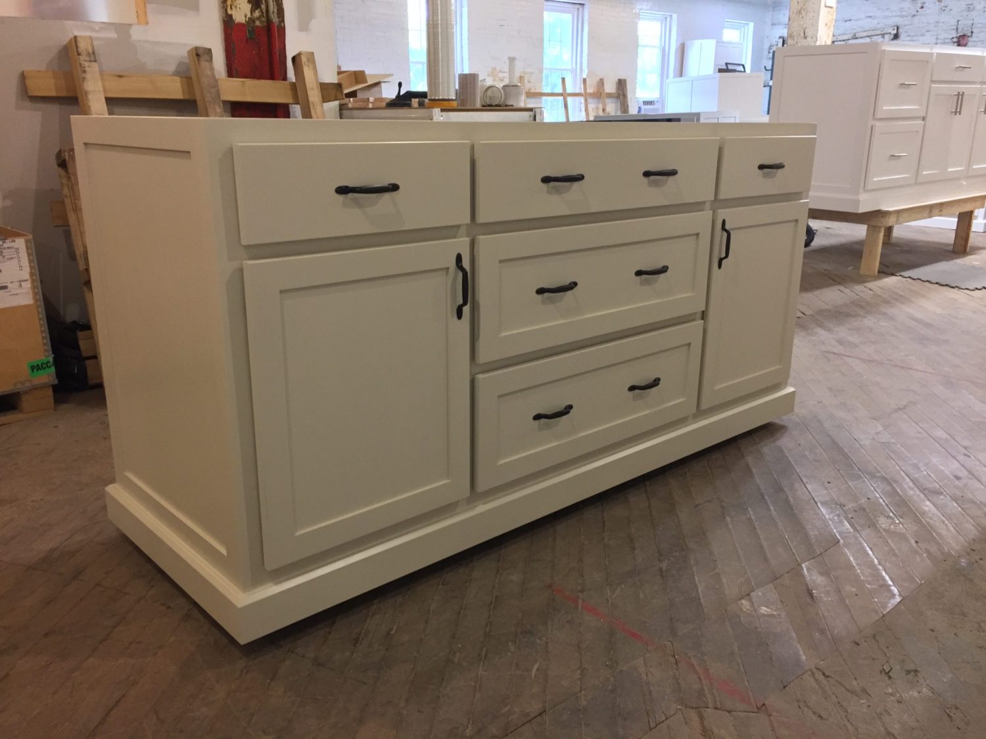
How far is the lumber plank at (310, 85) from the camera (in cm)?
294.1
